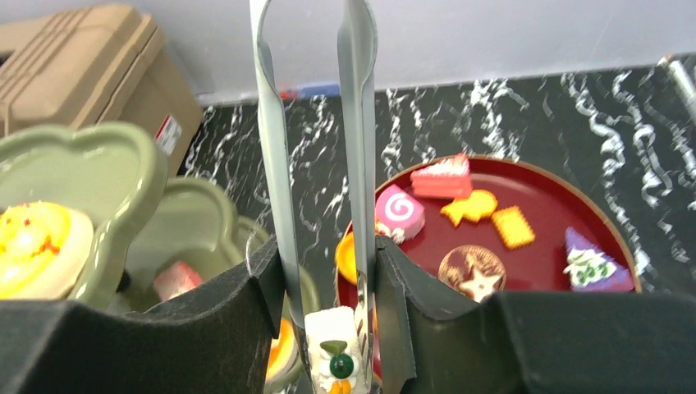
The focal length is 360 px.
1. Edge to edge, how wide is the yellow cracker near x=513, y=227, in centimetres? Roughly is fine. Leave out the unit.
3
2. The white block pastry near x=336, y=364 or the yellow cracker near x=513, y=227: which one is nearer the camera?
white block pastry
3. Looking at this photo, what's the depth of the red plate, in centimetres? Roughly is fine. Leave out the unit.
42
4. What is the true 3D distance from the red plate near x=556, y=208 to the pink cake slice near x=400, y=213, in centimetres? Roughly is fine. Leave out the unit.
19
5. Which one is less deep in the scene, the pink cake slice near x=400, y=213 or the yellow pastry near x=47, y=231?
yellow pastry
